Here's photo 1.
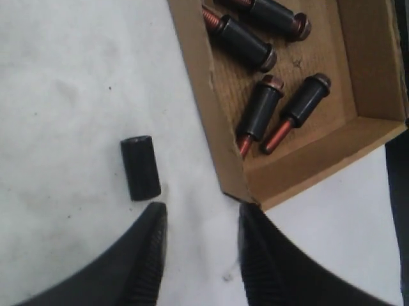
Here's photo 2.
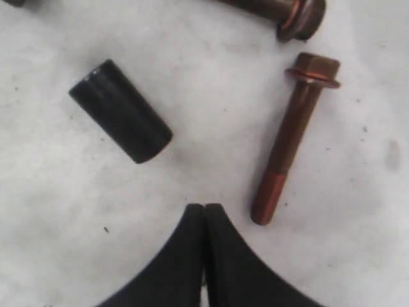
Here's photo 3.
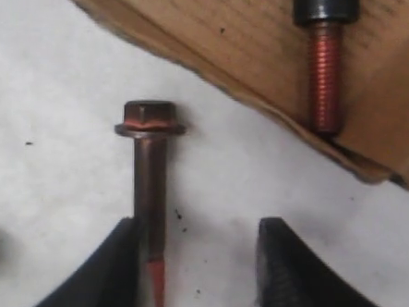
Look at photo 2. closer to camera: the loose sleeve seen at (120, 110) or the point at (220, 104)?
The loose sleeve seen at (120, 110).
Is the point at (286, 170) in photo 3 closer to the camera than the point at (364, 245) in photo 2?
Yes.
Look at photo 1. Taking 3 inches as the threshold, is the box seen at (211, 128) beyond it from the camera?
Yes.
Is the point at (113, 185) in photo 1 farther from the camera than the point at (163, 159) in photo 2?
Yes.
